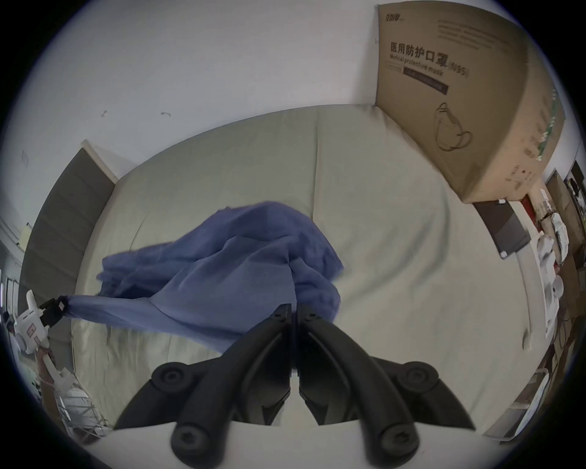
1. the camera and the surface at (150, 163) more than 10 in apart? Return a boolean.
true
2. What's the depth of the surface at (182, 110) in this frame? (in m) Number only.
0.512
